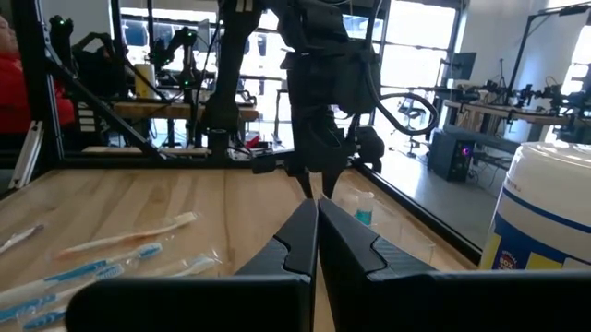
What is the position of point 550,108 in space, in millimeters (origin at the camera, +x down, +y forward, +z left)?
(-533, 2900, -2518)

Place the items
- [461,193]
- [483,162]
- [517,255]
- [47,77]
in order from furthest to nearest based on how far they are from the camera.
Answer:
[483,162] > [461,193] > [47,77] > [517,255]

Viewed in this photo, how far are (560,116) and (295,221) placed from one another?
11.813 feet

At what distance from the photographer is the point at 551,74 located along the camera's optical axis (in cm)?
334.6

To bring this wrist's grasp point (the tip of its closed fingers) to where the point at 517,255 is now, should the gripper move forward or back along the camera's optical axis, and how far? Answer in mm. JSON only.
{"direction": "forward", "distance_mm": 84}

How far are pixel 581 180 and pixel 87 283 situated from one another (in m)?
0.440

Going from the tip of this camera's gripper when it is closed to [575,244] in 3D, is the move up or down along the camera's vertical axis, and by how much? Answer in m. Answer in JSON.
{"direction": "down", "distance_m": 0.027}

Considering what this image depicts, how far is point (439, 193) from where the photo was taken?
9.465 ft

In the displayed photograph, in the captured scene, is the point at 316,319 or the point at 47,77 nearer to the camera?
the point at 316,319

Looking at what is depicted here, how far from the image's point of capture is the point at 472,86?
367.0 centimetres

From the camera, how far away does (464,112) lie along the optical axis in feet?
11.819

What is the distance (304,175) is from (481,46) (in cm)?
471.6

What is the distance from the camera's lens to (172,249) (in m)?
0.407

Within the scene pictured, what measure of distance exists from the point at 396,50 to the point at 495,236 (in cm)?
519.4

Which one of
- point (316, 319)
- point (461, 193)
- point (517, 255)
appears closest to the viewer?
point (517, 255)

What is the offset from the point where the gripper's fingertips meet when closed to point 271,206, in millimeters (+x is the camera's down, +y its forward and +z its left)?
(62, 451, 52)

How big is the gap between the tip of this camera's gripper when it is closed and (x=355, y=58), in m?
0.240

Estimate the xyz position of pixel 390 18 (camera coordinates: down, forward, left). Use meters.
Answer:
(-2.283, 4.714, -1.524)

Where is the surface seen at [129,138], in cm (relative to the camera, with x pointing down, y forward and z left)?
(-5.4, 67.2, 37.1)

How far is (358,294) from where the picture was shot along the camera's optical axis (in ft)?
0.198

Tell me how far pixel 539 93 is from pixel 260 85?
3267mm

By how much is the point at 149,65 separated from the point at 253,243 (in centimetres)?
170.7

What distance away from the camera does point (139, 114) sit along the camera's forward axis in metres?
1.592

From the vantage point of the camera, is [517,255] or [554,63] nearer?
[517,255]

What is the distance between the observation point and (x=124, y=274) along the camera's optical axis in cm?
34.9

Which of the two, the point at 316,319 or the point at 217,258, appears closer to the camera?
the point at 316,319

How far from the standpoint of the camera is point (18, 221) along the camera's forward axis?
1.442ft
